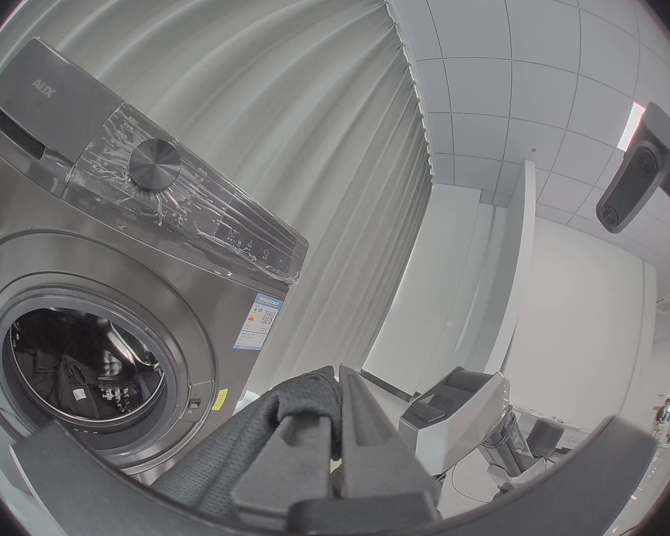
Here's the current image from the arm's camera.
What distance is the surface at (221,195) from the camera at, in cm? 24
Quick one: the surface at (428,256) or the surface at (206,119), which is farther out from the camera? surface at (428,256)
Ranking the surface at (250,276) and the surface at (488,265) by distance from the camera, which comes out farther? surface at (488,265)
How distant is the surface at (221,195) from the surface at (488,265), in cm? 296
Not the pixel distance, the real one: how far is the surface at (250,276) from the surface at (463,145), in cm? 265
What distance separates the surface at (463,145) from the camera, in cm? 185
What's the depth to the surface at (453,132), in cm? 177
